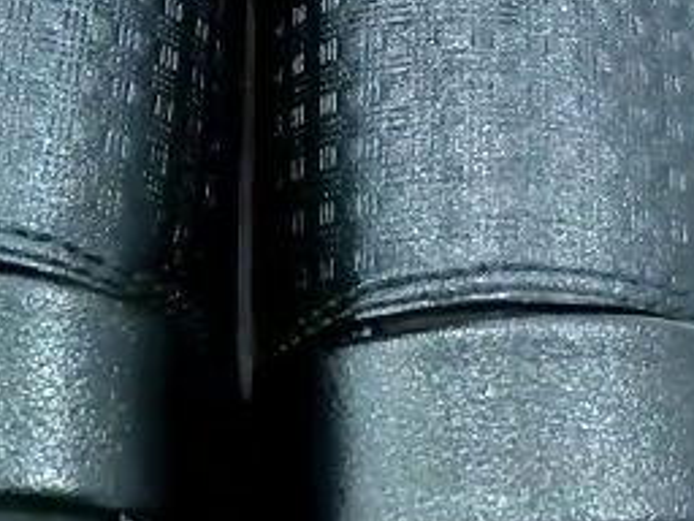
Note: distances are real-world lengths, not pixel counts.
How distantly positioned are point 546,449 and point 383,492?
0.059ft

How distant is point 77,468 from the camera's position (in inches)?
3.97

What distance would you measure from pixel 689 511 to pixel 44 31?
0.092 metres

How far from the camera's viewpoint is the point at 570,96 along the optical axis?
0.112 metres

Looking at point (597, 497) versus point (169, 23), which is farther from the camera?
point (169, 23)

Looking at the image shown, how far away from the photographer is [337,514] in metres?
0.106

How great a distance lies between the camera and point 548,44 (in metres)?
0.113

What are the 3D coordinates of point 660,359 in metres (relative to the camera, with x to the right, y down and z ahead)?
(0.035, 0.010, 0.105)

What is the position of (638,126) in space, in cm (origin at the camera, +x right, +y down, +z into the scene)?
(3.5, -1.6, 11.3)

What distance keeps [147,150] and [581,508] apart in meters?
0.065

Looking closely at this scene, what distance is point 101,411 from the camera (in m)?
0.104

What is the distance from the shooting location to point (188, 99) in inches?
4.81

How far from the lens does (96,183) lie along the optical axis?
0.112m

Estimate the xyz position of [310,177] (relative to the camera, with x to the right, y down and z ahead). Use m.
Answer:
(-0.004, -0.010, 0.121)

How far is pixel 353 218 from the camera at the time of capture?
0.116 meters

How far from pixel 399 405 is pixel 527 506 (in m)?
0.017

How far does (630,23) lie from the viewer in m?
0.115
